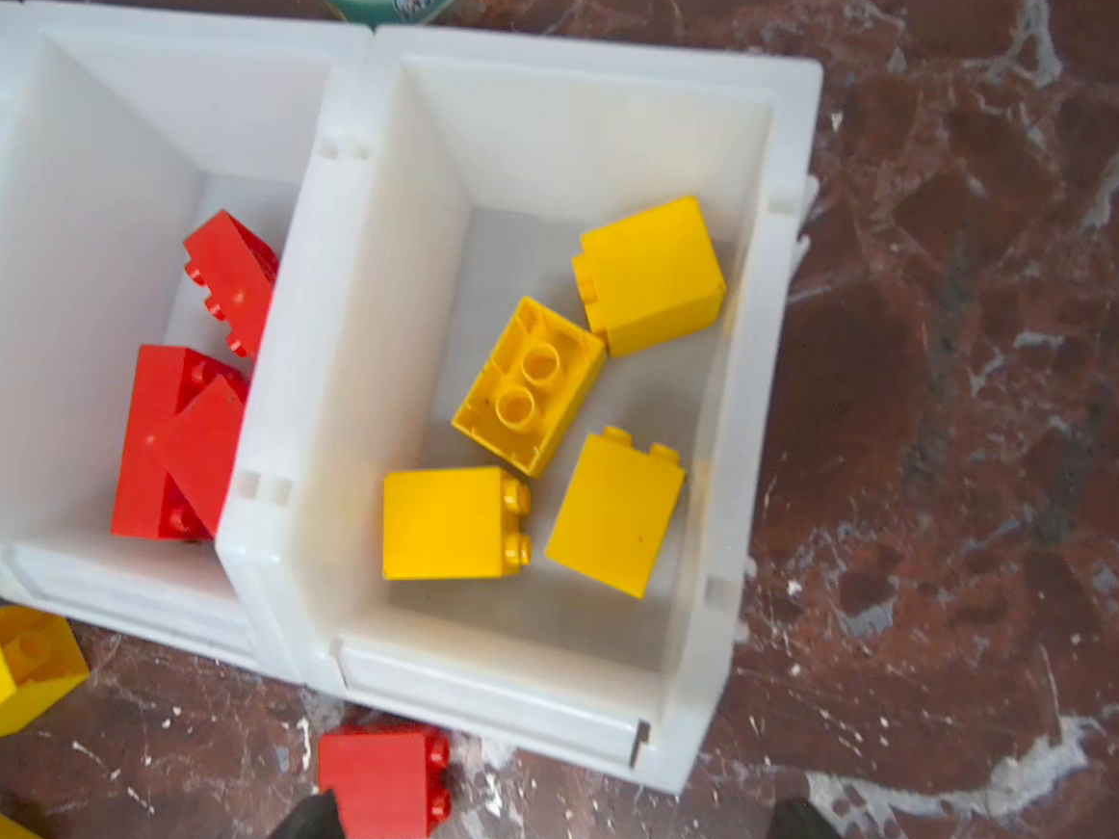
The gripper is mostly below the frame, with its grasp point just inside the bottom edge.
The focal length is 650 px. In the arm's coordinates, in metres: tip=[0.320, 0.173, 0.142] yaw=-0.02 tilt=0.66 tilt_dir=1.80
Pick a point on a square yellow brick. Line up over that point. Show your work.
Square yellow brick: at (623, 487)
Spot straight below the gripper: (601, 702)
Gap right in the image ≈ 0.007 m
Gap up in the image ≈ 0.057 m
Image right, in the arm's axes = (cos(yaw), sin(yaw)) = (cos(-0.02), sin(-0.02)) = (1.000, -0.020)
Image up, in the arm's axes = (-sin(yaw), cos(yaw)) = (0.020, 1.000)
Move = gap right × image right + gap up × image up = 0.007 × (1.000, -0.020) + 0.057 × (0.020, 1.000) = (0.008, 0.057) m
Goal = tip + move = (0.320, 0.173) + (0.008, 0.057) = (0.328, 0.230) m
Length of the move = √(0.008² + 0.057²) = 0.058 m
Lined up to begin with (within 0.02 m)? 0.058 ≥ 0.02, so no
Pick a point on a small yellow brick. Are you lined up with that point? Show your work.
Small yellow brick: at (450, 511)
Spot straight below the gripper: (601, 702)
Gap right in the image ≈ -0.047 m
Gap up in the image ≈ 0.051 m
Image right, in the arm's axes = (cos(yaw), sin(yaw)) = (cos(-0.02), sin(-0.02)) = (1.000, -0.020)
Image up, in the arm's axes = (-sin(yaw), cos(yaw)) = (0.020, 1.000)
Move = gap right × image right + gap up × image up = -0.047 × (1.000, -0.020) + 0.051 × (0.020, 1.000) = (-0.046, 0.052) m
Goal = tip + move = (0.320, 0.173) + (-0.046, 0.052) = (0.274, 0.225) m
Length of the move = √((-0.046)² + 0.052²) = 0.069 m
Lined up (within 0.02 m)? 0.069 ≥ 0.02, so no
